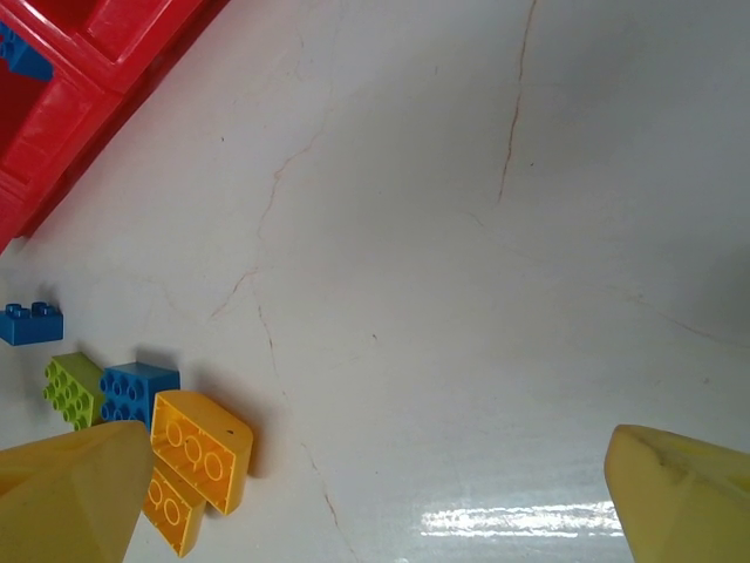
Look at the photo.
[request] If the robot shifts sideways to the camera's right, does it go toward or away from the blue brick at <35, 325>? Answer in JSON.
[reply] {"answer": "away from"}
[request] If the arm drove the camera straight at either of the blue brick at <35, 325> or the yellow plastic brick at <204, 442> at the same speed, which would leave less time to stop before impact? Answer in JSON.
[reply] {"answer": "the yellow plastic brick"}
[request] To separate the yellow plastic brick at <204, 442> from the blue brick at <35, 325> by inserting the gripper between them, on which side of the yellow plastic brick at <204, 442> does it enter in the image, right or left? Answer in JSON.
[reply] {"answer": "left"}
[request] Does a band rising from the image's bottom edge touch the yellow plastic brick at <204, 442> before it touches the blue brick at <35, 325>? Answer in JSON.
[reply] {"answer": "yes"}
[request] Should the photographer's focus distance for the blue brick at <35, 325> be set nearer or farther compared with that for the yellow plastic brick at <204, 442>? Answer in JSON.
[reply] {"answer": "farther"}
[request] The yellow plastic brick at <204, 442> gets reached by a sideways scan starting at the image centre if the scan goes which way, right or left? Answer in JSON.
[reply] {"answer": "left"}
